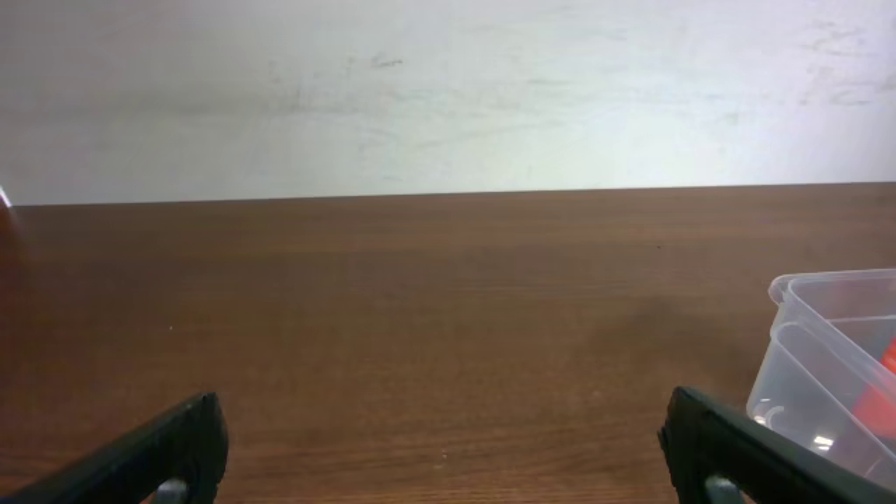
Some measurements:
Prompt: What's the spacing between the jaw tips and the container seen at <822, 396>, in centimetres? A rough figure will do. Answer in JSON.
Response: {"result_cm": 25}

